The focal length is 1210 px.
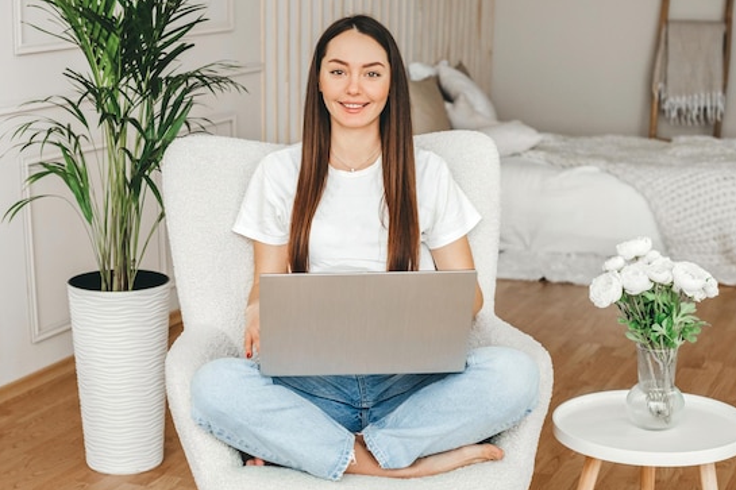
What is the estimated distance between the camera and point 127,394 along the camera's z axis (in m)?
2.80

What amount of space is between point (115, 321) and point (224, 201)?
594mm

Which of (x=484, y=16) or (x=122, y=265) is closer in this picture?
(x=122, y=265)

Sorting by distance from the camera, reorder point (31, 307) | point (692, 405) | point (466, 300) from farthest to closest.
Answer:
point (31, 307) > point (692, 405) > point (466, 300)

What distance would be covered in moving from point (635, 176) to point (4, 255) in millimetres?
2703

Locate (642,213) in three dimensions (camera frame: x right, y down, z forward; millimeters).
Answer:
(1116, -126, 4930)

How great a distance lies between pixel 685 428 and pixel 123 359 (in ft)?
4.31

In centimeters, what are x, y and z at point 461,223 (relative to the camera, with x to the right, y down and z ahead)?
(17, -4, 226)

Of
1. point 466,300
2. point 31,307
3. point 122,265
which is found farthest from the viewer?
point 31,307

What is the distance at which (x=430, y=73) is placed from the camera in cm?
563

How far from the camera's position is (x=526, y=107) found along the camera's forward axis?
7.14 metres

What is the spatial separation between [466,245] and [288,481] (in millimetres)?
609

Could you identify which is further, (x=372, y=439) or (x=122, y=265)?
(x=122, y=265)

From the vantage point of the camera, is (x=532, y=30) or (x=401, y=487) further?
(x=532, y=30)

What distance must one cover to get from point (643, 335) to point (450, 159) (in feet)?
1.83

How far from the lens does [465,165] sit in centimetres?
235

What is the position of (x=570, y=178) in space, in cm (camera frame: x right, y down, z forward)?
(84, -28, 504)

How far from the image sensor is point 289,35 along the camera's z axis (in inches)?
181

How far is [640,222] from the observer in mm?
4939

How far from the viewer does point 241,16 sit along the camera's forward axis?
14.0 feet

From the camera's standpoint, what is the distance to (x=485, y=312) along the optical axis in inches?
90.8

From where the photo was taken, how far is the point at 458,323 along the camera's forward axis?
6.15ft

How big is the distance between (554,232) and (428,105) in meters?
0.78
